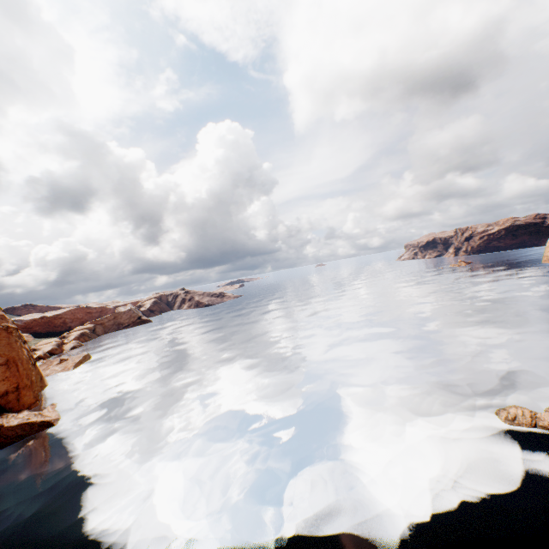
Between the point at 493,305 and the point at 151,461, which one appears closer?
the point at 151,461

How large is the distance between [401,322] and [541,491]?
3590 centimetres

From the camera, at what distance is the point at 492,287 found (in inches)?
2462

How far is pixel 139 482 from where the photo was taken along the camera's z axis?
20.9 m

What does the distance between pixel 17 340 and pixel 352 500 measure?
51154 millimetres

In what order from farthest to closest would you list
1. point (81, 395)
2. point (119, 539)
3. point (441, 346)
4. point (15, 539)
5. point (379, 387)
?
point (81, 395)
point (441, 346)
point (379, 387)
point (15, 539)
point (119, 539)

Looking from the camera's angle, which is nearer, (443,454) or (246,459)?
(443,454)

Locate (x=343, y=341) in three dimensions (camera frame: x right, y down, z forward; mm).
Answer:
(11187, 10909, 44469)

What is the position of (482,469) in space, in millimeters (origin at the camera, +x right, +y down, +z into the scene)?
(12539, 11764, 16547)

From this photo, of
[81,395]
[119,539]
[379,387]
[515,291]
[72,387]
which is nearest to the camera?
[119,539]

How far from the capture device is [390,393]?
2672cm

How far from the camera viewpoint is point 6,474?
25.1 meters

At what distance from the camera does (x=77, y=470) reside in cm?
2378

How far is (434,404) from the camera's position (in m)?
23.7

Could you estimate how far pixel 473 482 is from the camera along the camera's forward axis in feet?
51.9

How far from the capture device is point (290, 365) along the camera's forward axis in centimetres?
3847

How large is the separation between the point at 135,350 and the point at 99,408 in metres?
32.6

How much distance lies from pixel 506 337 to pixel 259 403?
3177 cm

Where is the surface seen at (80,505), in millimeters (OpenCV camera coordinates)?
(-13946, 16594, 19703)

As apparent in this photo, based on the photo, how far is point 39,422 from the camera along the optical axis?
32.8 m

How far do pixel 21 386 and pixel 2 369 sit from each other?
3697 mm

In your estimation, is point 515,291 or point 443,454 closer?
point 443,454

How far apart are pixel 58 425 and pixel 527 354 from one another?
178ft
